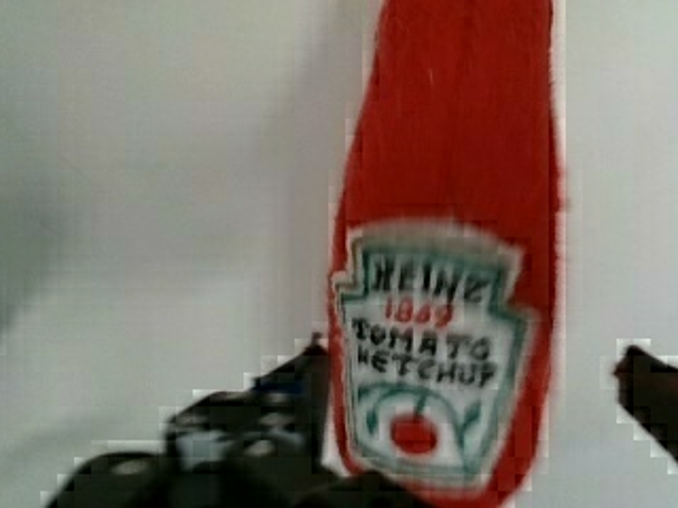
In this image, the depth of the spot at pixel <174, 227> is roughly 23.0 cm.
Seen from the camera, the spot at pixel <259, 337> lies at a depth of 23.4 cm.
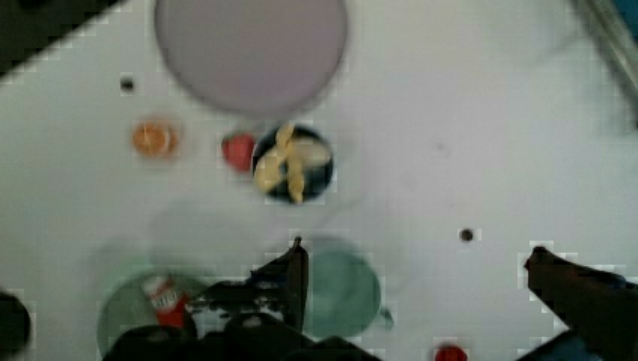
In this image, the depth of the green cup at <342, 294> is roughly 59.9 cm.
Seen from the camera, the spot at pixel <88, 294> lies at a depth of 61.3 cm.
